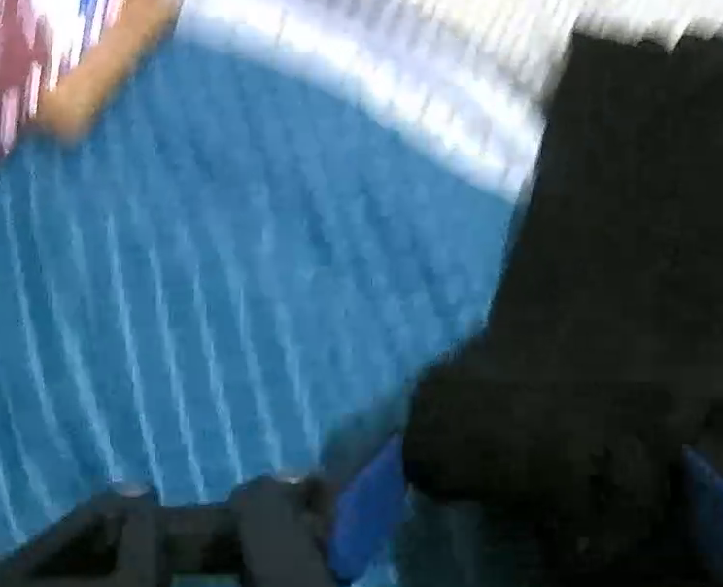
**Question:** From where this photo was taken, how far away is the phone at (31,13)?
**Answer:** around 216 mm

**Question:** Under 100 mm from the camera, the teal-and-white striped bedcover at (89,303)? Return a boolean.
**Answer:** false

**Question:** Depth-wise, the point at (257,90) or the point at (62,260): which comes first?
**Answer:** the point at (62,260)

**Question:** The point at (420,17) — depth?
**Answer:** around 297 mm

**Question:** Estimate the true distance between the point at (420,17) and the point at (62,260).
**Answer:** around 182 mm

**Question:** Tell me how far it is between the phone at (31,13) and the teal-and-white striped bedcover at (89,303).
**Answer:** around 102 mm

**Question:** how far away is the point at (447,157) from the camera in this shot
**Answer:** around 277 mm

